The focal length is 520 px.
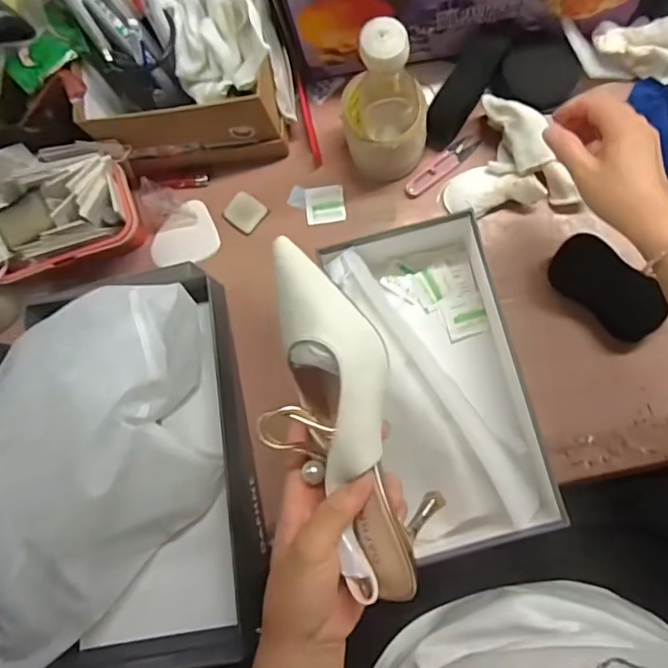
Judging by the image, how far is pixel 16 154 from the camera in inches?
22.29

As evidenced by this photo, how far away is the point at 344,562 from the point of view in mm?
329

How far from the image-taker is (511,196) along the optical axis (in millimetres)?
539

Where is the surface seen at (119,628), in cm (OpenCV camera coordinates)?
(-17.4, 24.4, 47.3)

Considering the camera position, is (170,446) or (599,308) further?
(599,308)

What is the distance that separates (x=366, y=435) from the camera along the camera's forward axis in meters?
0.33

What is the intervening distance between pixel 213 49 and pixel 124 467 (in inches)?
15.77

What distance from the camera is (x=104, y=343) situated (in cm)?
37.1

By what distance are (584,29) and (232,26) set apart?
0.38 m

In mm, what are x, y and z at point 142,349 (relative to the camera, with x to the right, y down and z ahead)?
(-124, 9, 369)

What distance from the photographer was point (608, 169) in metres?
0.36

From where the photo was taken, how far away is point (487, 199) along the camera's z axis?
546 mm

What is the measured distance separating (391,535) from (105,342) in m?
0.23

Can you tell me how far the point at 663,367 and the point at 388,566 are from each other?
37.4 cm

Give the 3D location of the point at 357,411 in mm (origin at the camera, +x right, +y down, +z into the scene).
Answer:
(17, 48, 326)

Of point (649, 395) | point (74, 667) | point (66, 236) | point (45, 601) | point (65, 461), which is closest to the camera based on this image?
point (65, 461)

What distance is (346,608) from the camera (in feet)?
1.12

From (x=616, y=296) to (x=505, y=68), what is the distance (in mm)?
282

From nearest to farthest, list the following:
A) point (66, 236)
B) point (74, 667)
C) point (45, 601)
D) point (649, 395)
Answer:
point (45, 601) → point (74, 667) → point (649, 395) → point (66, 236)

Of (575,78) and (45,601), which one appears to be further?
(575,78)

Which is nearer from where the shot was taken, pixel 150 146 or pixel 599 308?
pixel 599 308

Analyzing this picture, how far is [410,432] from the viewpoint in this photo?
482 mm

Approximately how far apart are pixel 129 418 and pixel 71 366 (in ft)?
0.16
